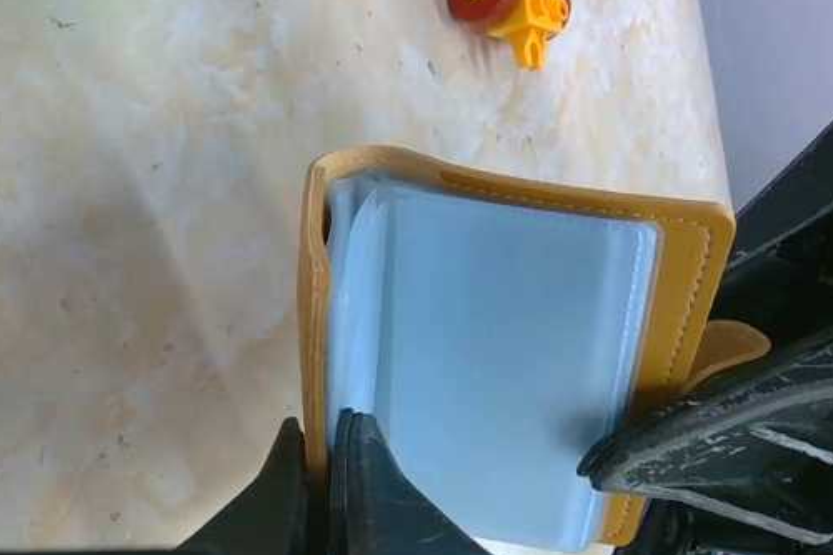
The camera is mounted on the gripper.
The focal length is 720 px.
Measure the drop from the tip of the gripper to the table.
0.068m.

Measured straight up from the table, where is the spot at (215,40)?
0.000m.

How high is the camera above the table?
0.169m.

